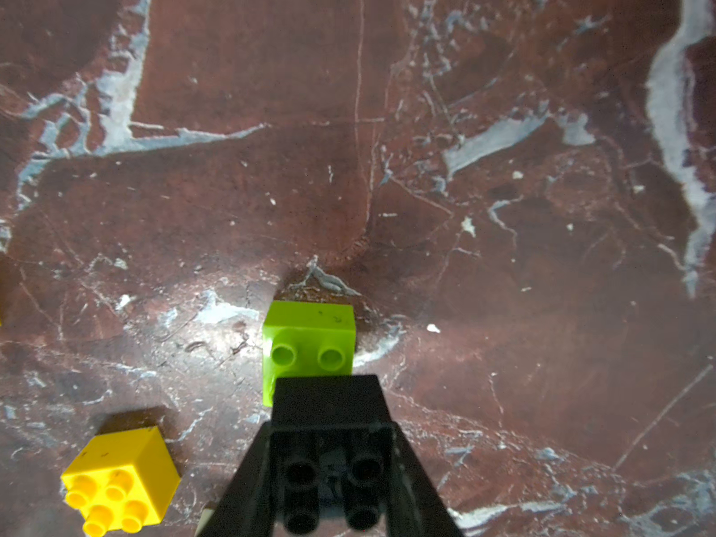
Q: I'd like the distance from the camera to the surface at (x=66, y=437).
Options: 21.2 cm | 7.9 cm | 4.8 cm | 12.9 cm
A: 12.9 cm
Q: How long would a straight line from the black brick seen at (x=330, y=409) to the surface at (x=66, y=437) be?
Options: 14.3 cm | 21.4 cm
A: 14.3 cm
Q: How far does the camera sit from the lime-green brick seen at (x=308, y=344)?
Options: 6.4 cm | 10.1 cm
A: 10.1 cm
